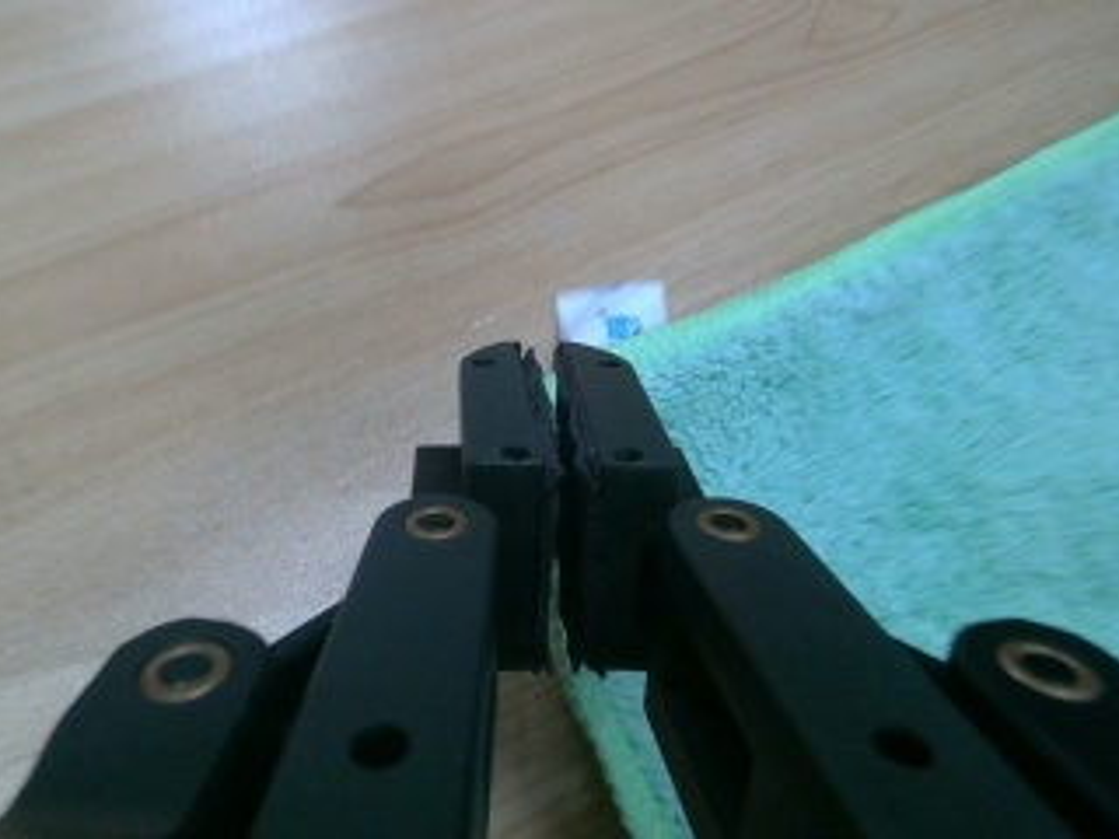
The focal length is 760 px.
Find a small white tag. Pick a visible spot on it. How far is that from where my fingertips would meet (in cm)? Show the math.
Where the fingertips would meet: at (554, 470), depth ~ 11.4 cm
Small white tag: at (610, 312), depth ~ 14.7 cm
Forward = object depth - fingertip depth = 14.7 - 11.4 = 3.3 cm
Right of the fingertips ~ 1.4 cm
Down from the fingertips ~ -2.8 cm
Total distance = sqrt(forward**2 + right**2 + down**2) = sqrt(3.3**2 + 1.4**2 + (-2.8)**2) = 4.5 cm
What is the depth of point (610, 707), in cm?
10.3
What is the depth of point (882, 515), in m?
0.121
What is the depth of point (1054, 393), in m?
0.145
